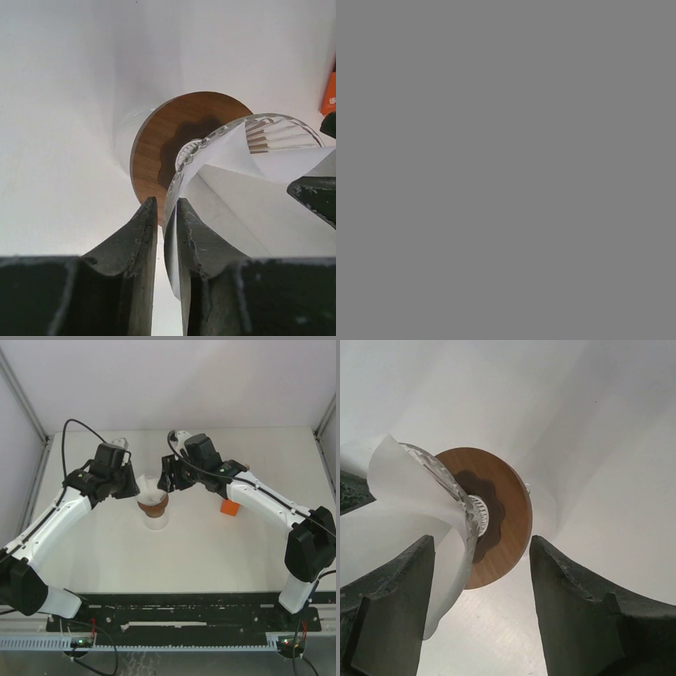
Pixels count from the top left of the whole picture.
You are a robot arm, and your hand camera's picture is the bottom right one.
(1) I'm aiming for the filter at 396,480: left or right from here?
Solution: Left.
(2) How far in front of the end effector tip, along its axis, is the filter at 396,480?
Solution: 14mm.
